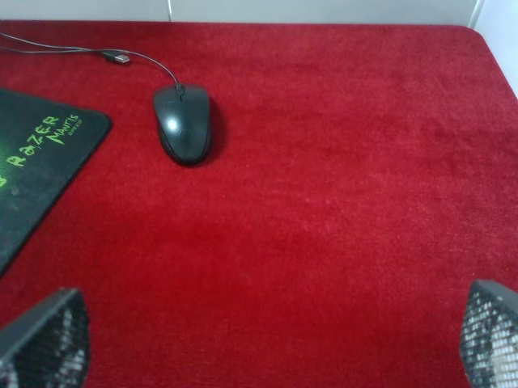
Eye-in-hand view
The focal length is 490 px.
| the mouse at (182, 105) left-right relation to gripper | left |
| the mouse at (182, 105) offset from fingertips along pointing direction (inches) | 15.2 |
